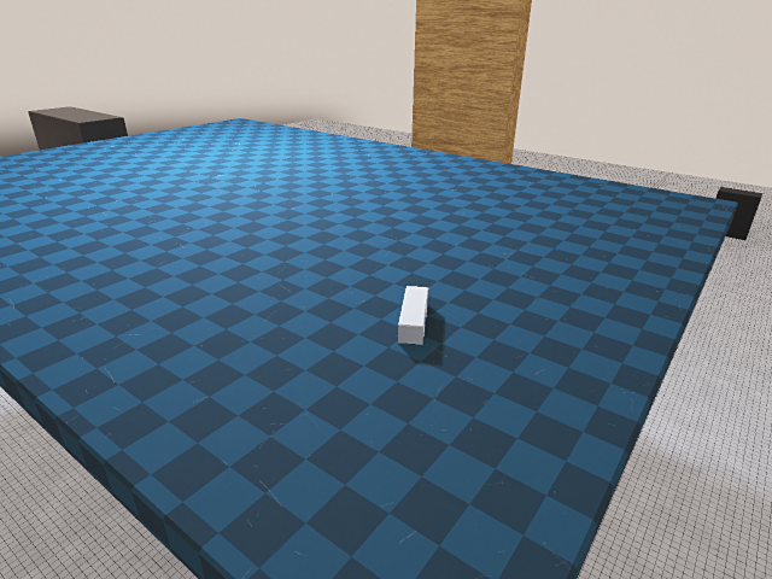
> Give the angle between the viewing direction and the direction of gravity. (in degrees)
62°
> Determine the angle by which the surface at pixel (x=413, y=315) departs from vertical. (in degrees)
90°
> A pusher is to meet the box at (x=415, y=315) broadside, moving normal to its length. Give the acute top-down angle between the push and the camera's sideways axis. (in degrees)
7°
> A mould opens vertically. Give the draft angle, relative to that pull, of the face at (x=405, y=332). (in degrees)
1°
